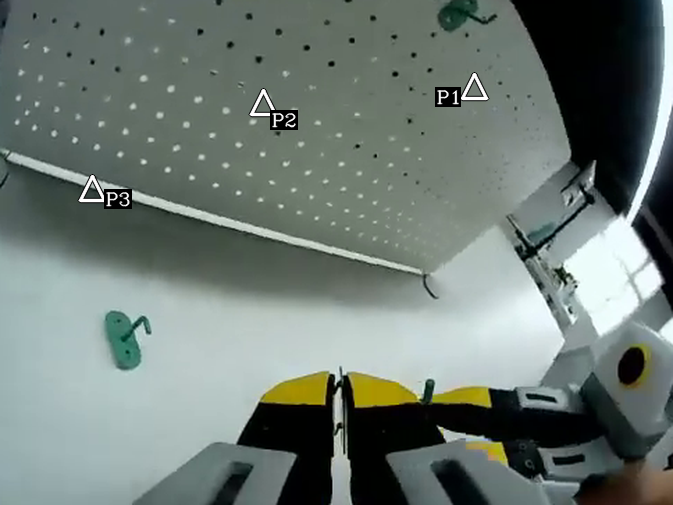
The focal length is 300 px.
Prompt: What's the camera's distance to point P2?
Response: It's roughly 21.3 centimeters from the lens.

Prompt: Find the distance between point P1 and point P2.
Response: They're about 20.7 centimeters apart.

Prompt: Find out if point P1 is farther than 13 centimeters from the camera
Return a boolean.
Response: true

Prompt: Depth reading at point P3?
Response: The depth is 21.5 centimeters.

